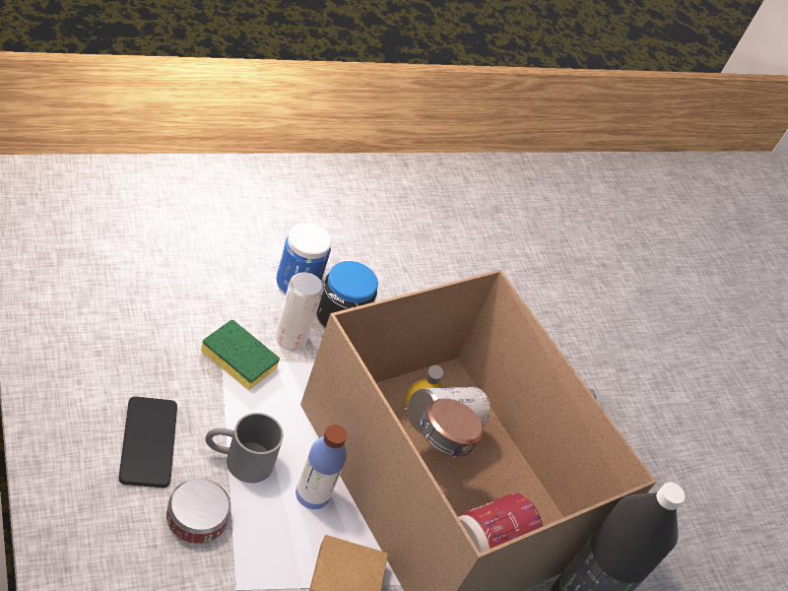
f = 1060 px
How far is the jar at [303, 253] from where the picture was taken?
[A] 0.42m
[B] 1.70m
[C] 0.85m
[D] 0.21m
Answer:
[B] 1.70m
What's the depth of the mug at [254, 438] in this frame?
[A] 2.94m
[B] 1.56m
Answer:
[B] 1.56m
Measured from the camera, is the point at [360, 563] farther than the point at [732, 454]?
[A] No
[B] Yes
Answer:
[A] No
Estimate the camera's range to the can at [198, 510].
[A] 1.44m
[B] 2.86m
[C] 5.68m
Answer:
[A] 1.44m
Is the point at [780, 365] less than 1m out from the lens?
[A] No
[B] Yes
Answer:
[A] No
